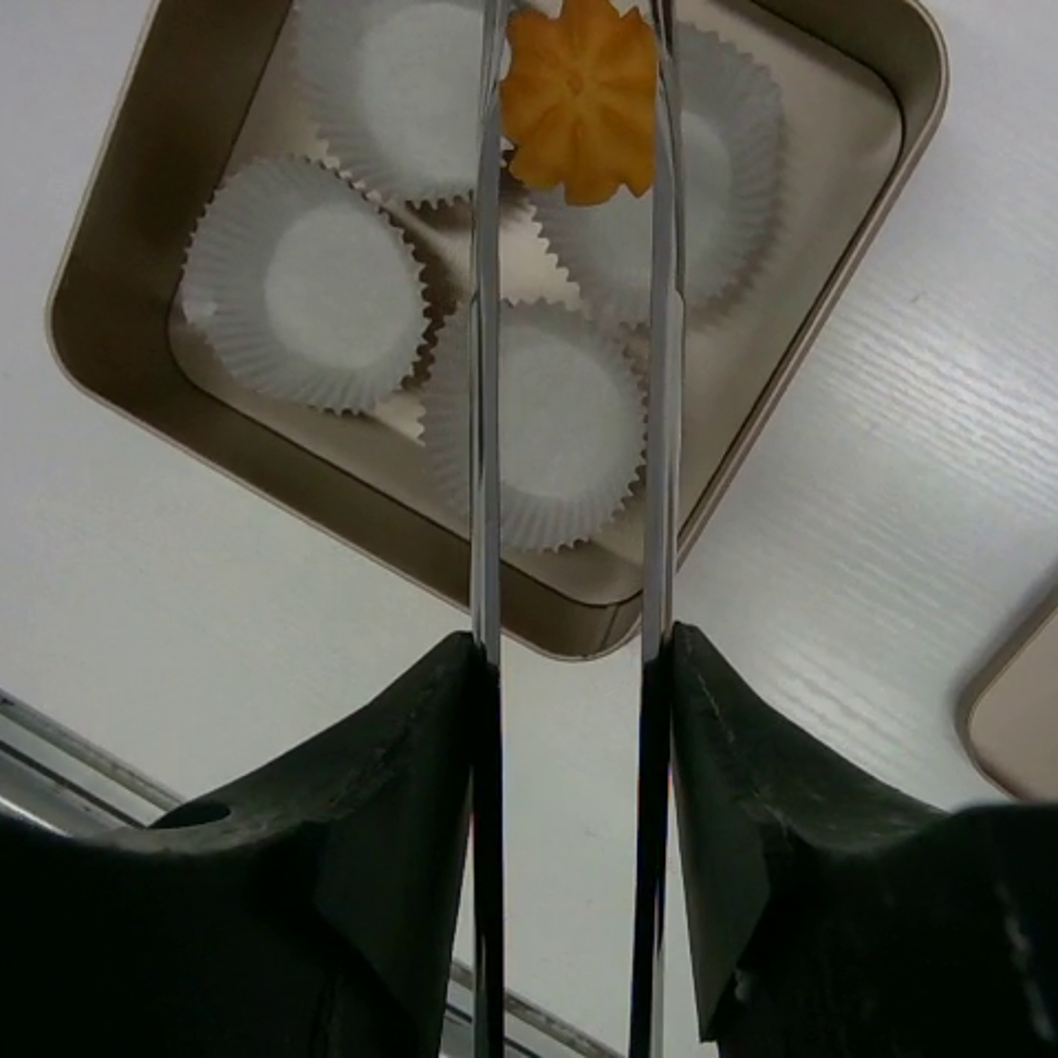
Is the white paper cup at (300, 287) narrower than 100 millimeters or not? yep
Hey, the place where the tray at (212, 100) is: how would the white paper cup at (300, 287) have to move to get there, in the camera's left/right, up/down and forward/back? 18 millimeters left; 48 millimeters up; 25 millimeters back
